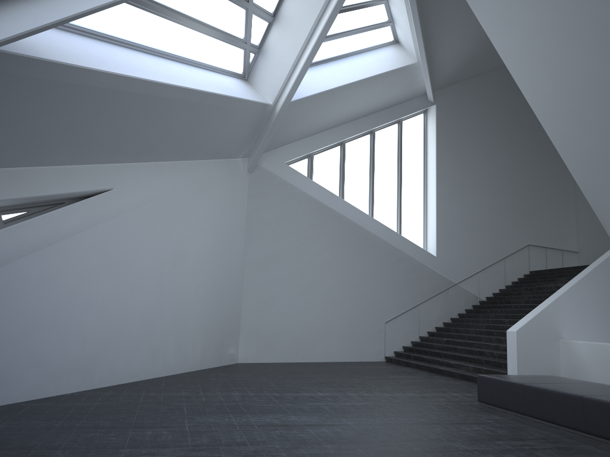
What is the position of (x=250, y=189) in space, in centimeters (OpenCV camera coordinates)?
(-163, -117, 1582)

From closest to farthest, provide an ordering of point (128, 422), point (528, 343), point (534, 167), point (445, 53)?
point (128, 422)
point (528, 343)
point (445, 53)
point (534, 167)

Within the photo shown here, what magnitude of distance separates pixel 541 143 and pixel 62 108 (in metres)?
20.9

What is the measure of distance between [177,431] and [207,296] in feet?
23.3

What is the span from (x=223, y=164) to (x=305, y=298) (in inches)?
194

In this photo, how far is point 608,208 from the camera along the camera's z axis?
1399cm

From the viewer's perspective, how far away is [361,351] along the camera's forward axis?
17.1 metres

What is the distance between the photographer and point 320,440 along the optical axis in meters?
6.14

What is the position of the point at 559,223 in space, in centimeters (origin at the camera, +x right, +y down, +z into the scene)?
(1117, -22, 2322)

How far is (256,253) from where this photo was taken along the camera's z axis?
15666 millimetres

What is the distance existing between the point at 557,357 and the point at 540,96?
6087 mm

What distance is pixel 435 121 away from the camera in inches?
794

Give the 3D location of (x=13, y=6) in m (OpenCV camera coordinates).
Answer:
(-3.25, -2.48, 5.88)

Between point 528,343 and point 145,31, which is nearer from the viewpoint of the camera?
point 145,31

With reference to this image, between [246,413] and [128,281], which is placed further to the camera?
[128,281]

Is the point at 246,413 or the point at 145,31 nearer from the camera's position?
the point at 246,413

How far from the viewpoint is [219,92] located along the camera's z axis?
11.5 meters

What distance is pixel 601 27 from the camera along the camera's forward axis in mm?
9538

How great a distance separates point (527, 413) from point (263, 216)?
9.99 m

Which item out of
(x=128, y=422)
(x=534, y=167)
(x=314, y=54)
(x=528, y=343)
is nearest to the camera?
(x=128, y=422)

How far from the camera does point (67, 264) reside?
28.5 ft

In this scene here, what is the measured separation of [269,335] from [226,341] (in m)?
1.67

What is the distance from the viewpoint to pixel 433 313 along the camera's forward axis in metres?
18.9
